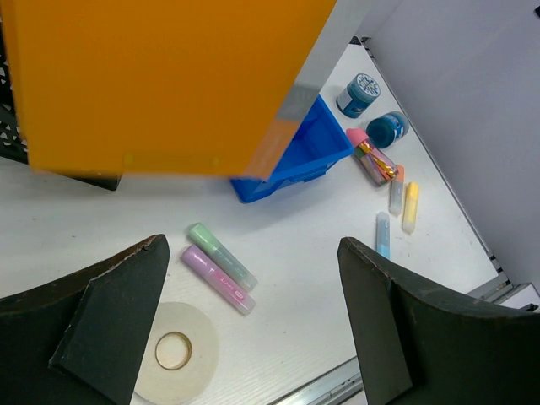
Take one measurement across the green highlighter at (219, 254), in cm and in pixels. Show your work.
Actual size ≈ 11.8 cm
Edge pixels: (191, 226), (253, 288)
Size in pixels = √((253 − 191)² + (288 − 226)²) = 88 px
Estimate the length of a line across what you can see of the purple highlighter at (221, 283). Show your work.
Actual size ≈ 11.8 cm
Edge pixels: (186, 250), (250, 310)
Size in pixels = √((250 − 186)² + (310 − 250)²) = 88 px
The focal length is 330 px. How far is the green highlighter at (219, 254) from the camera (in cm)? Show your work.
Depth = focal length × actual size / size in pixels = 330 × 11.8 / 88 = 44.3 cm
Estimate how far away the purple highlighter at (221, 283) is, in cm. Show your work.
Depth = focal length × actual size / size in pixels = 330 × 11.8 / 88 = 44.3 cm
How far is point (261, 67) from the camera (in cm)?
27.2
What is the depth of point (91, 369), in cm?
8.7
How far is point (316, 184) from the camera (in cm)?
59.9
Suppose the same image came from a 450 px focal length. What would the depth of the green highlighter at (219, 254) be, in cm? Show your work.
Depth = focal length × actual size / size in pixels = 450 × 11.8 / 88 = 60.3 cm
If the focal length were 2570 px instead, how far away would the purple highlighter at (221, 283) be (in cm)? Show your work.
Depth = focal length × actual size / size in pixels = 2570 × 11.8 / 88 = 344.6 cm
